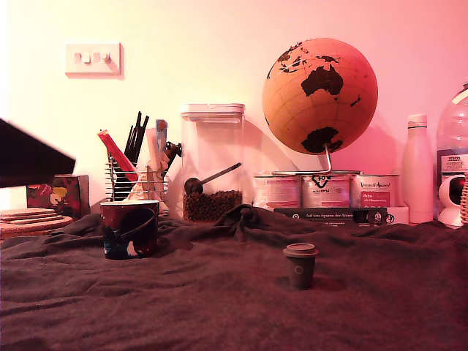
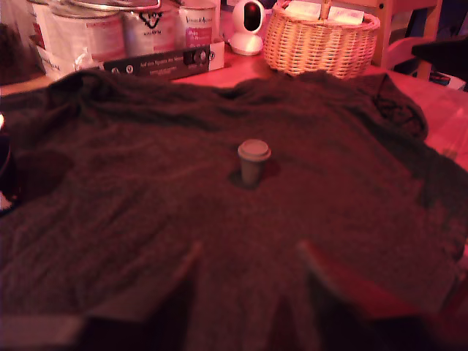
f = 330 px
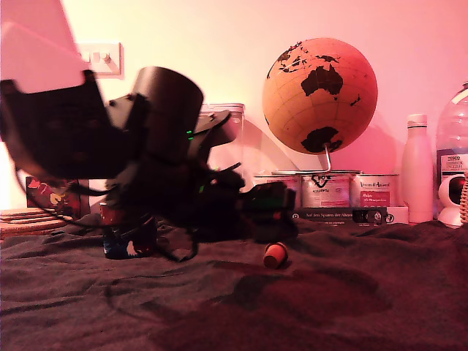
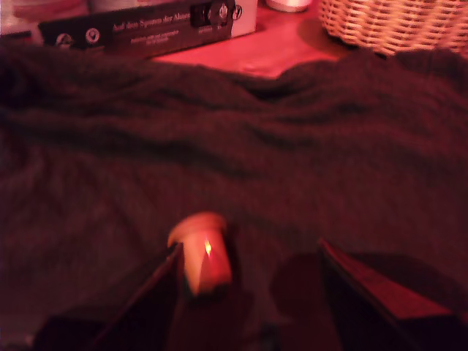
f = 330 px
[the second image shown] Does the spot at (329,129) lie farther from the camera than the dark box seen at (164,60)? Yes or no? No
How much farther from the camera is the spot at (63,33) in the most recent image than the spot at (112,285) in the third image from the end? 1.9 in
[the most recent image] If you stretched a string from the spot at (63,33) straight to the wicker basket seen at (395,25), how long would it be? 13.7 in
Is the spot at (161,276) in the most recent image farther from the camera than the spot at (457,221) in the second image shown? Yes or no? No
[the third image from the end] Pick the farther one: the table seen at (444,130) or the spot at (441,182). The table seen at (444,130)
